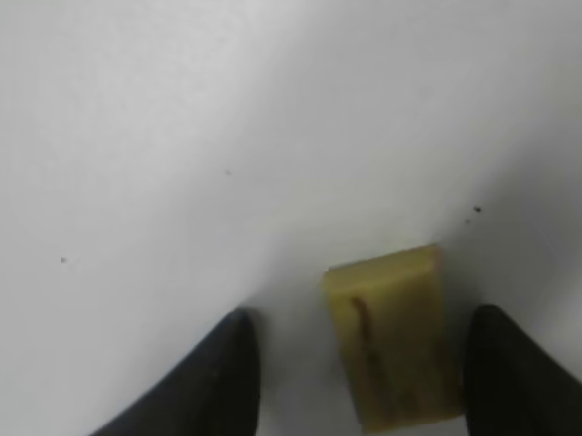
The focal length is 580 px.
[request] What's the planar correction from the current tool axis to the small yellow rectangular eraser seen at x=391, y=339? Report lengths in centimetres.
[reply] Right 0.5cm, up 1.0cm
[request] What's the distance to the small yellow rectangular eraser seen at x=391, y=339 from the camera position? Report lengths in centimetres.
[reply] Roughly 10.8cm
